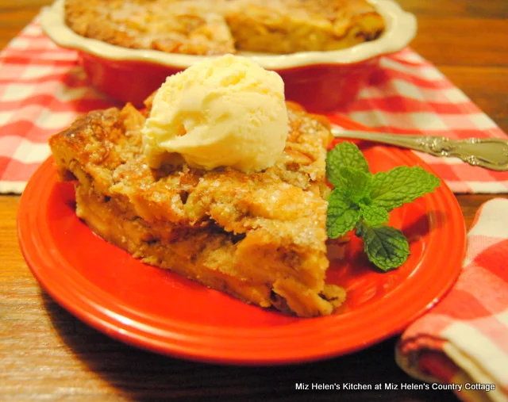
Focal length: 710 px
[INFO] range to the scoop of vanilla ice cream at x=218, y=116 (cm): 28
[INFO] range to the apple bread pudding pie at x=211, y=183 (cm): 28
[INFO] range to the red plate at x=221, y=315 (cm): 27
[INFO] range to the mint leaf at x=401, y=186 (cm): 30
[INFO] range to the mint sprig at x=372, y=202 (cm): 30
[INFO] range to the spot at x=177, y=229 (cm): 28
